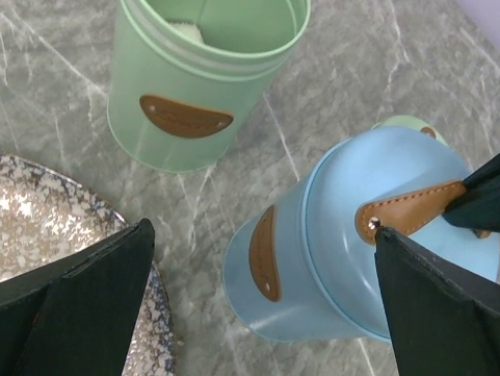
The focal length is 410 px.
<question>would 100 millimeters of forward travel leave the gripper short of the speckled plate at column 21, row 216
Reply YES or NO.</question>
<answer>NO</answer>
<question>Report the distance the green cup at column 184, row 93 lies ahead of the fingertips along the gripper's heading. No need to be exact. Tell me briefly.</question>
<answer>Estimated 102 millimeters.</answer>
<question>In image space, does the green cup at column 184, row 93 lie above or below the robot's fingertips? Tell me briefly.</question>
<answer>In the picture, the green cup at column 184, row 93 is above the robot's fingertips.</answer>
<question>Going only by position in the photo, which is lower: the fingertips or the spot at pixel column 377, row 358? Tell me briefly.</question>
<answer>The spot at pixel column 377, row 358 is lower in the photo.</answer>
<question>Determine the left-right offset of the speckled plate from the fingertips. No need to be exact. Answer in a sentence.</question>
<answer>It's 166 millimeters to the left.</answer>
